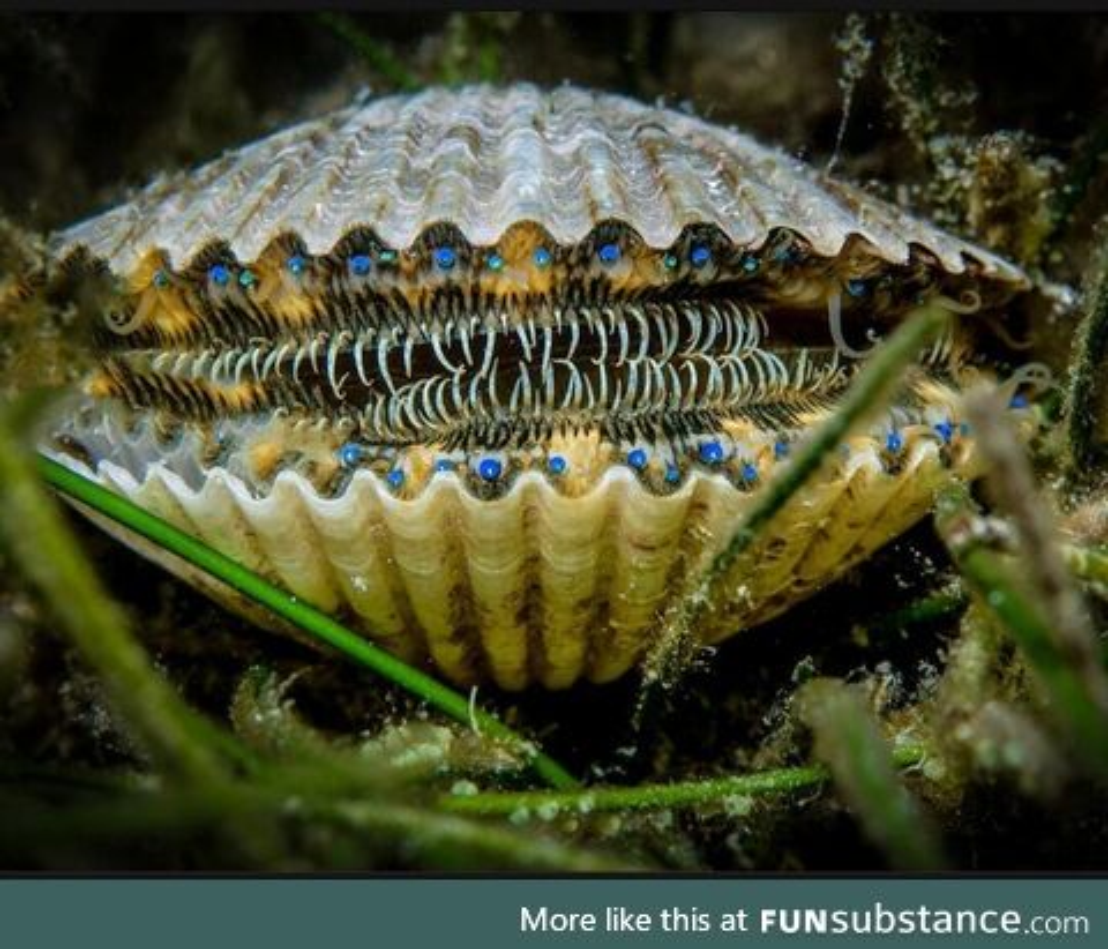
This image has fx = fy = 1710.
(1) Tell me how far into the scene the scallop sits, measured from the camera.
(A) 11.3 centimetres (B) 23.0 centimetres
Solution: (A)
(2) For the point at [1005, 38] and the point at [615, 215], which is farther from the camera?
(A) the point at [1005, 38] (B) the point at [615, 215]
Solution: (A)
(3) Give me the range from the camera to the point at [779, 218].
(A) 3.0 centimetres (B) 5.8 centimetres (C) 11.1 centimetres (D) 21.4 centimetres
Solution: (C)
